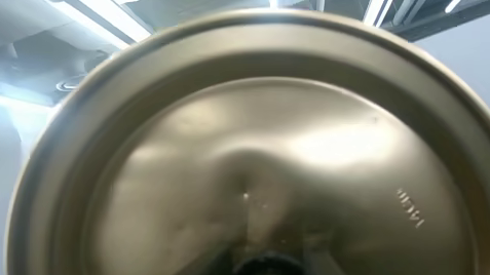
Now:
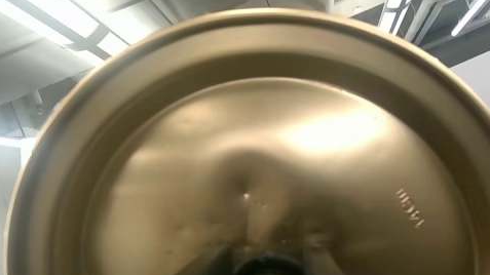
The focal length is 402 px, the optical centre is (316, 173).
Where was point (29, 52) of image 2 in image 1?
[1, 0]
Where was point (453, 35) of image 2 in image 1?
[447, 12]
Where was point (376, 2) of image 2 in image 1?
out of view
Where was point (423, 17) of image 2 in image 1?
out of view
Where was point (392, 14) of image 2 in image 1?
out of view
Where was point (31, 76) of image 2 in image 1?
[4, 26]
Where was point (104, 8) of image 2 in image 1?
out of view
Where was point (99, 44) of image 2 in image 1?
out of view
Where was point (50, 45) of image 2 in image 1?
out of view
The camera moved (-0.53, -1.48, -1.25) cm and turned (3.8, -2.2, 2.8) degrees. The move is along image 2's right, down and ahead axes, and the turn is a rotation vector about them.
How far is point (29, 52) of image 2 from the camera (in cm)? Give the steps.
Match in image 1: (1, 0)
Lens distortion: small
Without the rotation = (1, 0) rotated by (-3.8, 2.2, -2.8) degrees = (25, 49)
Parallax in x = 25 − 29 = -4 px, too small to triangulate
Depth ≈ 211.6 cm
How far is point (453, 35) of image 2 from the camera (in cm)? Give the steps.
Match in image 1: (447, 12)
Lens distortion: small
Without the rotation = (447, 12) rotated by (-3.8, 2.2, -2.8) degrees = (454, 34)
Parallax in x = 454 − 453 = 1 px, too small to triangulate
Depth ≈ 483.9 cm
